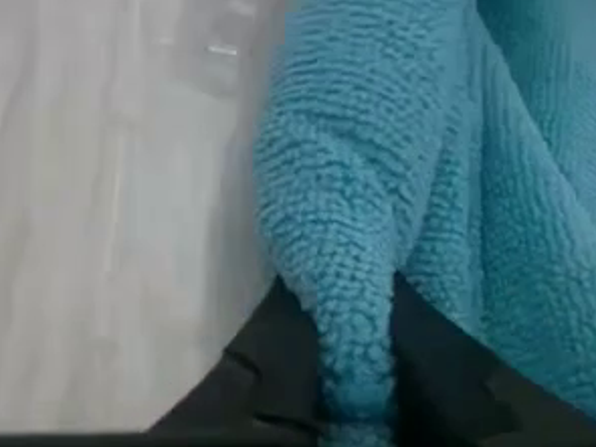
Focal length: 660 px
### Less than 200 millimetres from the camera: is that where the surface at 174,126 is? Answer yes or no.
Yes.

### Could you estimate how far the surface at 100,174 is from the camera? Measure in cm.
11.4 centimetres.

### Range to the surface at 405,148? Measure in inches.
4.2 inches.

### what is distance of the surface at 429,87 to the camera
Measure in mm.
111 millimetres.

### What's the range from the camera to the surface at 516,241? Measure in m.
0.127 metres.

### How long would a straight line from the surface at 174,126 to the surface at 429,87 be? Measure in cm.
4.7 centimetres.

